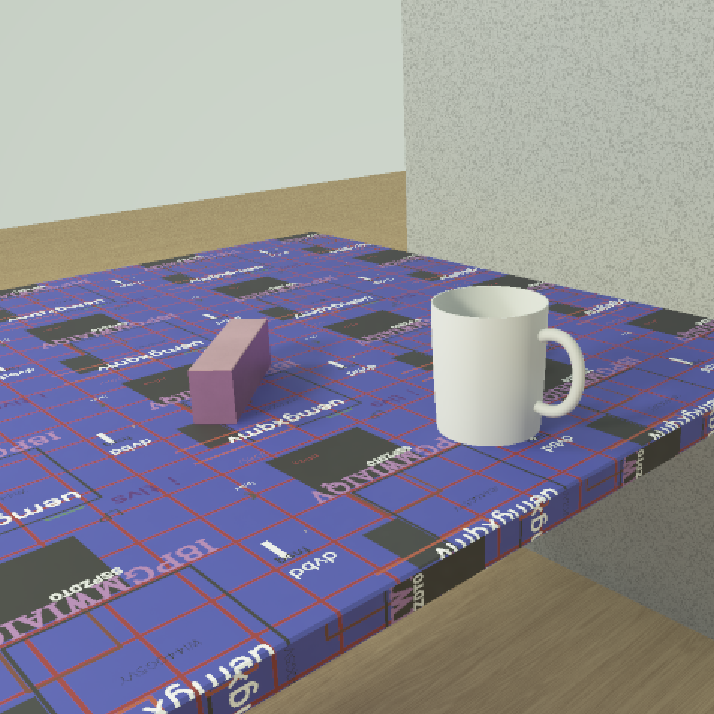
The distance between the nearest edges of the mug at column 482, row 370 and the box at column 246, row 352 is 0.169 meters.
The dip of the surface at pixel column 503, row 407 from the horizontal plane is 87 deg.
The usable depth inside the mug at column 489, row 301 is 0.103 meters.
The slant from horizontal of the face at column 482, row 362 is 89 deg.
